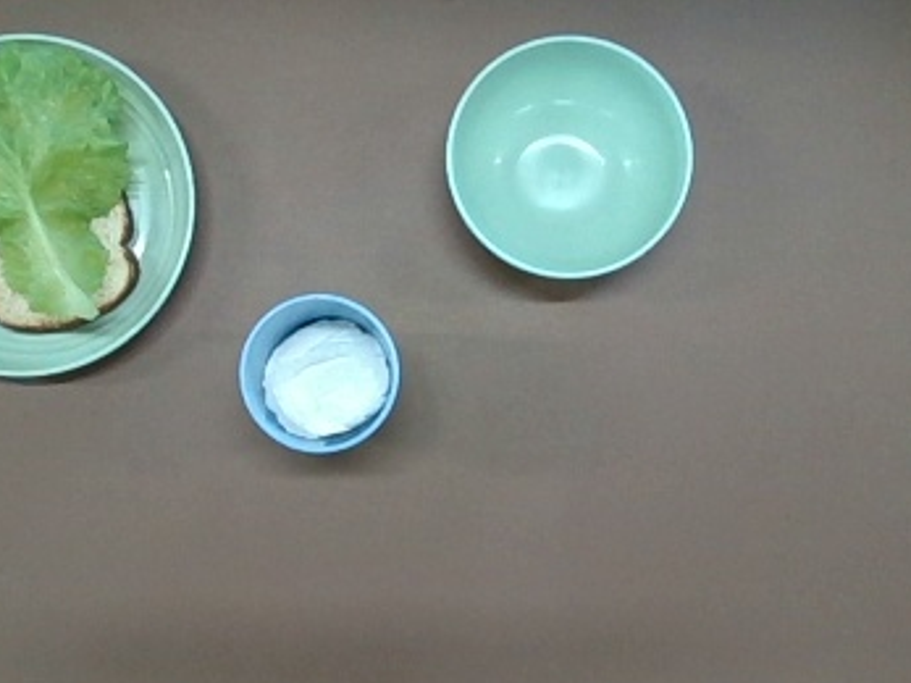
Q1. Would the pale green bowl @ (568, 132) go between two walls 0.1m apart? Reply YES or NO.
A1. NO

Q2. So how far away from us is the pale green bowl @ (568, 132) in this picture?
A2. 0.598m

